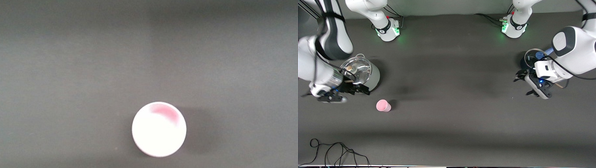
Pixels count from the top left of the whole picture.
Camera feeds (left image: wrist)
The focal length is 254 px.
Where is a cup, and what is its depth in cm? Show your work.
Pixel: (159, 129)
Endpoints: (131, 129), (186, 129)
Span in the image = 186 - 131 = 55 px
Real span ≈ 8.5 cm
Distance = focal length · real span / span in the image = 254 · 8.5 / 55 = 39.3 cm
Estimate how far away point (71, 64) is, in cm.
44.1
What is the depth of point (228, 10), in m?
0.403
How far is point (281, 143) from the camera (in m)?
0.413
